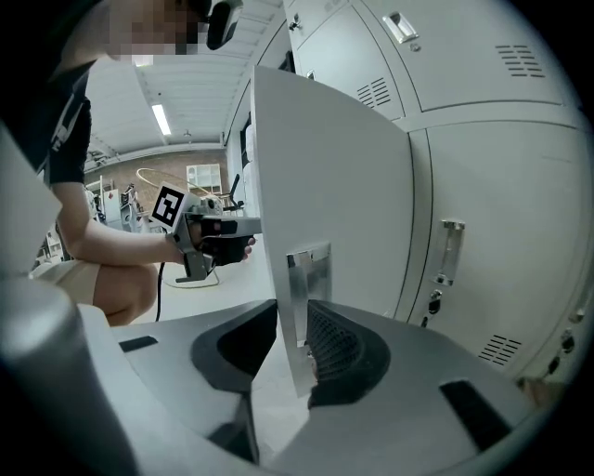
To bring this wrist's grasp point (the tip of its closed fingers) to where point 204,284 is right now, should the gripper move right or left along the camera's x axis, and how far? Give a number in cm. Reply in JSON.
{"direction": "left", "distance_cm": 50.3}

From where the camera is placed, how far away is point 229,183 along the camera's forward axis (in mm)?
3851

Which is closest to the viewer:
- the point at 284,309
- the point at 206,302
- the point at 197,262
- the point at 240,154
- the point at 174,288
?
the point at 284,309

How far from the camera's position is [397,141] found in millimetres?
149

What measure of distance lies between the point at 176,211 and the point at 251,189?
4.493 ft

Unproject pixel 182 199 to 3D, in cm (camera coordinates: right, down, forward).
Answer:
(-17.0, -5.1, 17.0)

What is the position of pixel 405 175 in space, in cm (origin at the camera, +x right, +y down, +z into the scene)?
(15.5, -8.5, 16.5)

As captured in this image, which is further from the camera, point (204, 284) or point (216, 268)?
point (216, 268)

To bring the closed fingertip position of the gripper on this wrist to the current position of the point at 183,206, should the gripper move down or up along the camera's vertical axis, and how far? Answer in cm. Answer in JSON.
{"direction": "up", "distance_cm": 9.3}

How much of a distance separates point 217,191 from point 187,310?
4273 mm

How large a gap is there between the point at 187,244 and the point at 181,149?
15.989 ft

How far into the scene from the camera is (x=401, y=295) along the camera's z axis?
0.232 m

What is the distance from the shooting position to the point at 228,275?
767 millimetres

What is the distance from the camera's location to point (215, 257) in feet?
0.751

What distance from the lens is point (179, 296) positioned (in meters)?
0.542

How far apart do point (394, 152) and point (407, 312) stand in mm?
301

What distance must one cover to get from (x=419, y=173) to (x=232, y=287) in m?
0.782

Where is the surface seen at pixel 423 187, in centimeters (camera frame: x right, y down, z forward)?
(20.6, -7.6, 17.7)

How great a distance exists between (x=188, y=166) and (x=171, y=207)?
4.723 meters

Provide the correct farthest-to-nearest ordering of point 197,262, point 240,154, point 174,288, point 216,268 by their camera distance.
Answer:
point 240,154
point 216,268
point 174,288
point 197,262

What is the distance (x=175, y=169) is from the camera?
3049mm

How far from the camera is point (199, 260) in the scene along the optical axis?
0.206 m

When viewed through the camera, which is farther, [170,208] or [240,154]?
[240,154]

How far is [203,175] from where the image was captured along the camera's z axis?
3571mm

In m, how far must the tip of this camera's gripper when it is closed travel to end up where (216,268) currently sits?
0.971

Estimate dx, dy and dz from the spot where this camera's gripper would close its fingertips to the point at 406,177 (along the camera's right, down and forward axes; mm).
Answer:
(170, -138, 63)

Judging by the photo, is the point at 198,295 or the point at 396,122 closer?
the point at 396,122
